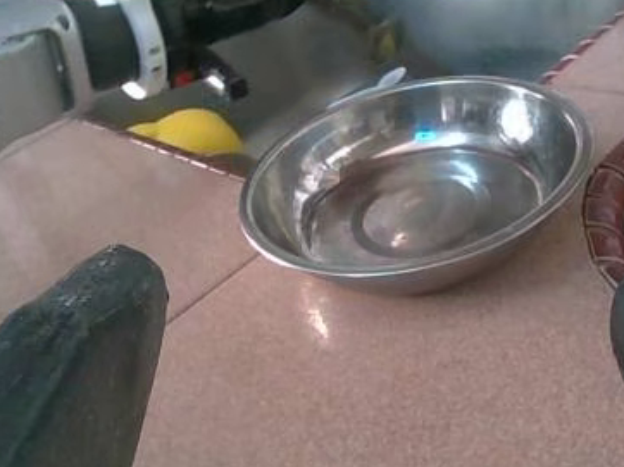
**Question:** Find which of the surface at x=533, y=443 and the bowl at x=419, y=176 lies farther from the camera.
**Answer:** The bowl at x=419, y=176.

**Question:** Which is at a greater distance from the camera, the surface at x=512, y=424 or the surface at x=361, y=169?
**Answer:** The surface at x=361, y=169.

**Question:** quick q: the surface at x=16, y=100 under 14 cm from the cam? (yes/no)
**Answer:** No.

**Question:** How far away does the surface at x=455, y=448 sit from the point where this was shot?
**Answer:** 20.5 cm.

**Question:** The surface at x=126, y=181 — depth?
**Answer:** 42.9 cm.

